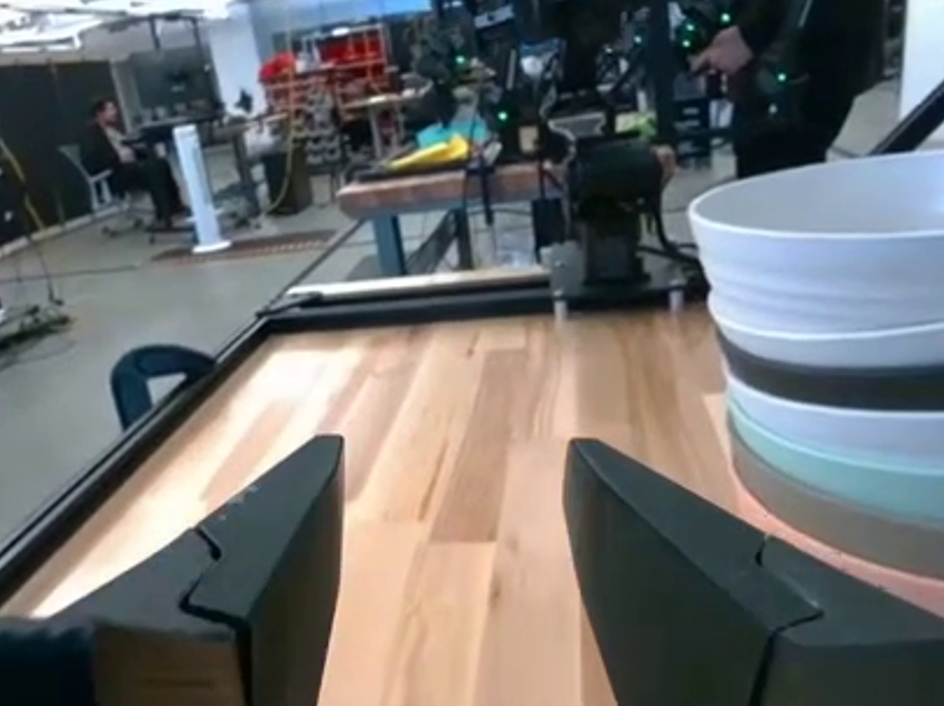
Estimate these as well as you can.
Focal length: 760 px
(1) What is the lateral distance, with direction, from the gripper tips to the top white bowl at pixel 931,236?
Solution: Close to 5.2 inches to the right.
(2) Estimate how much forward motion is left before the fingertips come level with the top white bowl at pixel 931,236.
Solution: 4.0 inches along the approach axis.
